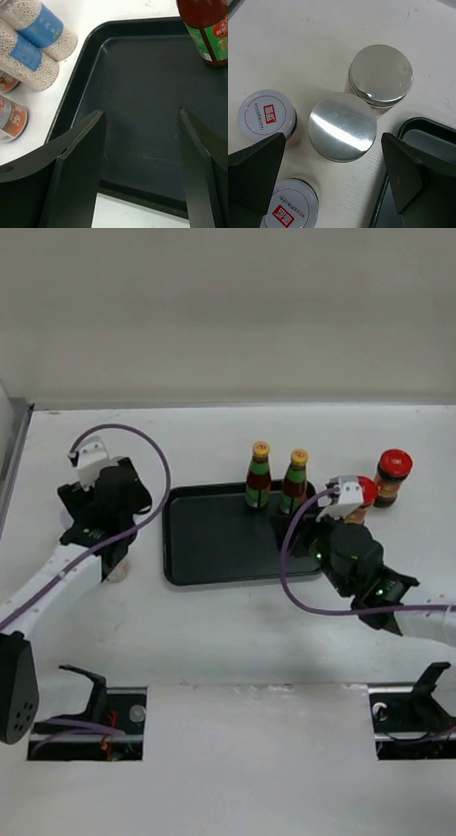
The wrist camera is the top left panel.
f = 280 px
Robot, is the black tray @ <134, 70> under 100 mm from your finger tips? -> no
